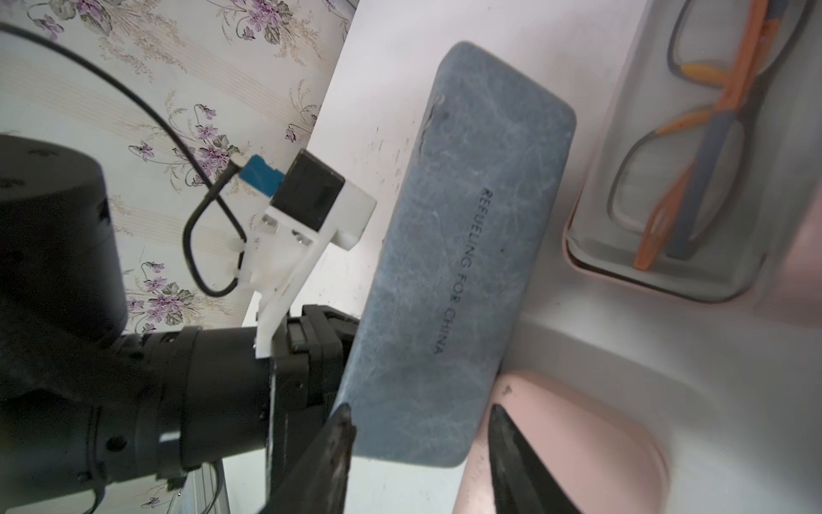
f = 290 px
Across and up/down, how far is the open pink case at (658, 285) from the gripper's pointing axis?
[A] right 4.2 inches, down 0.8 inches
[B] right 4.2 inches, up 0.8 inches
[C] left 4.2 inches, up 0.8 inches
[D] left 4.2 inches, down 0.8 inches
B
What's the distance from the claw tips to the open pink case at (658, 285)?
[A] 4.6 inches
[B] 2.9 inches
A
